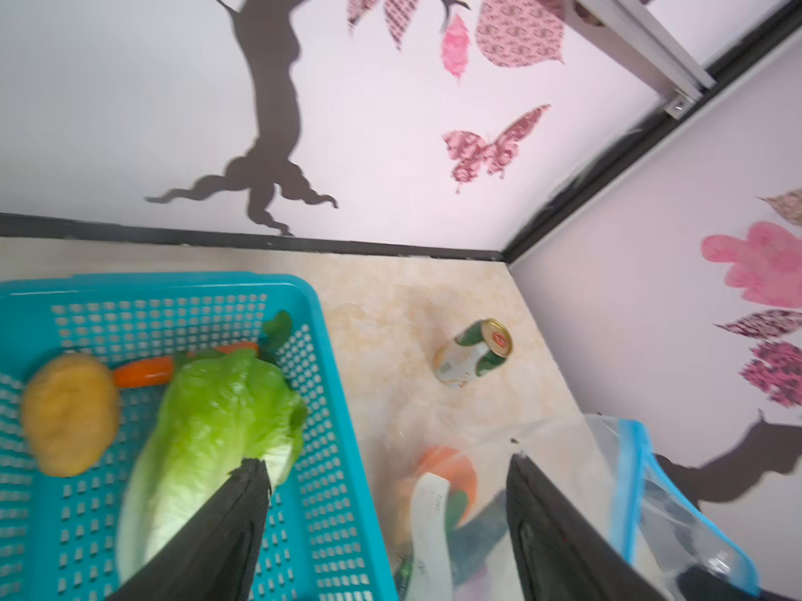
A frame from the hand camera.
**How much more must the gripper move forward for its fingers to be level with the cabbage at (233, 414)? Report lengths in centimetres. Number only.**
14.2

**For alignment with the potato at (69, 403), is a left correction of the hand required? True or false?**
True.

**Horizontally speaking, is the carrot at (146, 372) right of the tool tip? True or false?**
False.

**Is the gripper going to be short of the potato at (69, 403) even after moving 9 cm in the direction it points? True or false?**
True.

